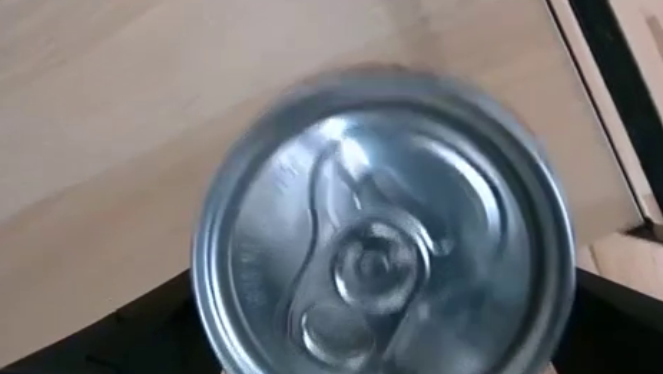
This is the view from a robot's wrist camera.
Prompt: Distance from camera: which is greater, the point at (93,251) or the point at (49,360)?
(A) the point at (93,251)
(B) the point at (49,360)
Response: A

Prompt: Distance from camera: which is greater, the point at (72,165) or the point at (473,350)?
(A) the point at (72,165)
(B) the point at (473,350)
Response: A

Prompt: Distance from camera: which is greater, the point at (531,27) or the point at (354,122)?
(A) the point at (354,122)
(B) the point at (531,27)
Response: B

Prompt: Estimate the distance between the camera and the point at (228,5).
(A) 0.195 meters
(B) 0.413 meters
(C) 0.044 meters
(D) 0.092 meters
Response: A

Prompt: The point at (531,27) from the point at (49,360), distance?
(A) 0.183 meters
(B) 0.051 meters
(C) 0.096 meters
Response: A

